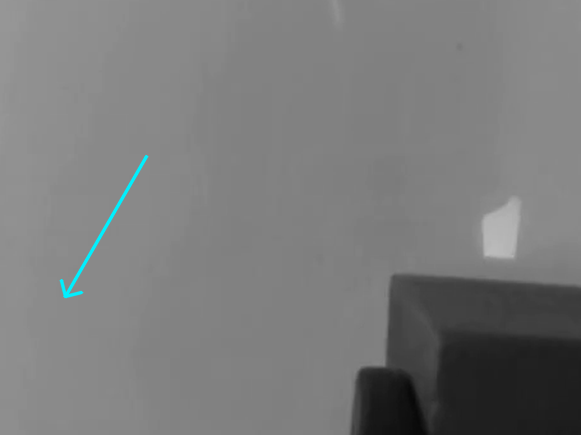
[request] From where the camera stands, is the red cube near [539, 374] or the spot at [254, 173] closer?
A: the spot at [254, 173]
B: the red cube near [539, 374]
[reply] B
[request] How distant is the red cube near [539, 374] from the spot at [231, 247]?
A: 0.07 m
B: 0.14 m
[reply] A
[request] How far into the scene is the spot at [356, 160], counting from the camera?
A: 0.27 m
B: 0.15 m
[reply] B
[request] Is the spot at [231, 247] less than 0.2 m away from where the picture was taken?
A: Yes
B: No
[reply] A
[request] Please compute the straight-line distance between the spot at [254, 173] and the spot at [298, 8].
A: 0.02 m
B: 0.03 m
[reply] B
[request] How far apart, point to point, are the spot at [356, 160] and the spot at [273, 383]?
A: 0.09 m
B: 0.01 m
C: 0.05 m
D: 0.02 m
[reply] C
